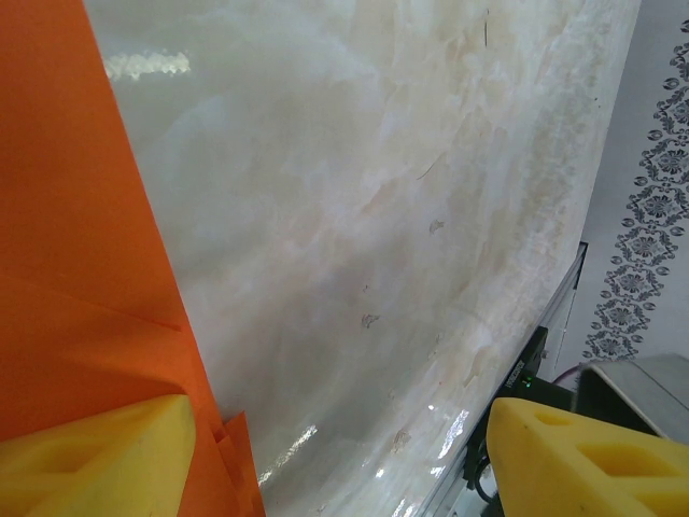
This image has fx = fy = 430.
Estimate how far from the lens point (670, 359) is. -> Looking through the camera, point (670, 359) is about 9.6 centimeters away.
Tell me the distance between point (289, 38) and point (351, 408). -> Measured point to point, point (289, 38) and point (351, 408) are 13.1 centimeters apart.
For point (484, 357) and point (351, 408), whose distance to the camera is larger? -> Seen from the camera, of point (484, 357) and point (351, 408) the further one is point (484, 357).
